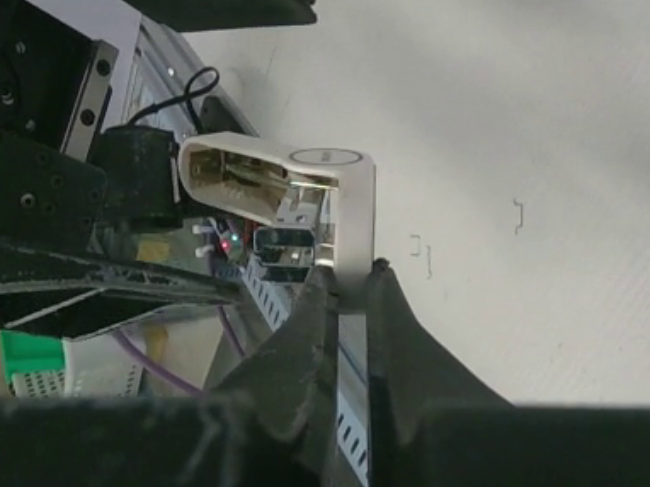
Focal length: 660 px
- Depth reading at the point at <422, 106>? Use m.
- About 0.41 m
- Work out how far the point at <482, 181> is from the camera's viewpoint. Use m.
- About 0.38 m
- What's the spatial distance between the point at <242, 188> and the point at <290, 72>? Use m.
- About 0.34 m
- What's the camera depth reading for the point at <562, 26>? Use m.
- About 0.32 m
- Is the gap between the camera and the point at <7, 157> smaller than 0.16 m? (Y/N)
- N
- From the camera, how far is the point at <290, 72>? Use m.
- About 0.53 m
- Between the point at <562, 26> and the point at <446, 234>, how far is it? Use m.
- About 0.14 m
